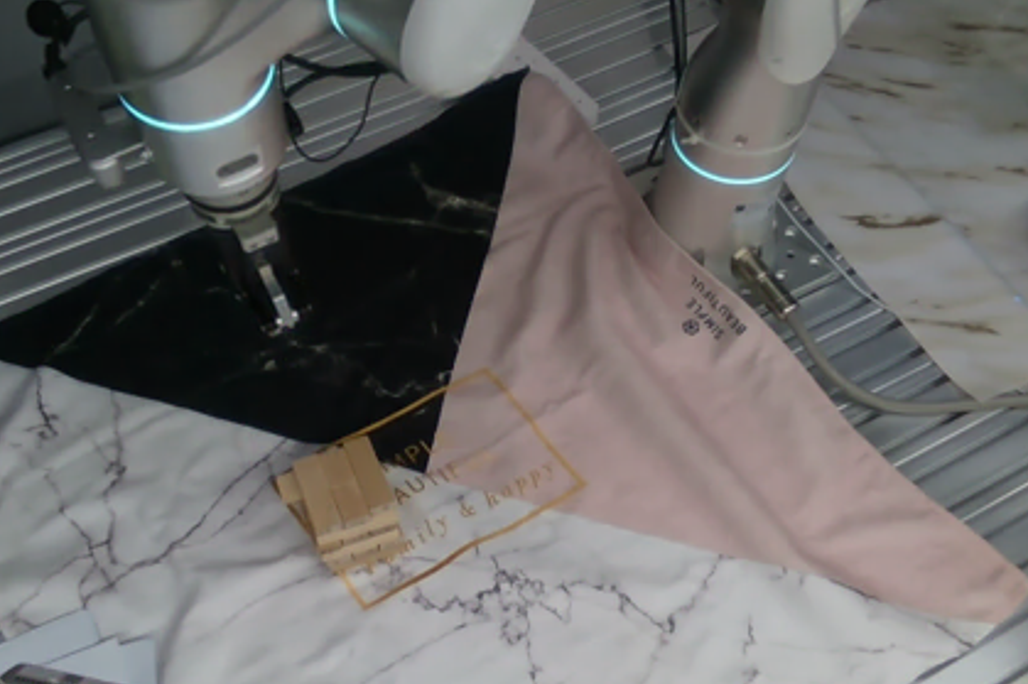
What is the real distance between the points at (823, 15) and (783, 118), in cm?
12.2
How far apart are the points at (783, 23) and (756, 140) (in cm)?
15.1
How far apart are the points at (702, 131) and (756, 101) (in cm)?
6.8
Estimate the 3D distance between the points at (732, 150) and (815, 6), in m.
0.18
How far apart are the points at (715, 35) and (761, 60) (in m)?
0.06
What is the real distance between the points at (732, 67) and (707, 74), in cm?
3.3
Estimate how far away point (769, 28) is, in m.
0.93
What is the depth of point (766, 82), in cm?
99.5
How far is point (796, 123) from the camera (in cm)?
106.1
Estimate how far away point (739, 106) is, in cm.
102.7
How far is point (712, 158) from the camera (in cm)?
109.0
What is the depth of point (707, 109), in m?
1.05
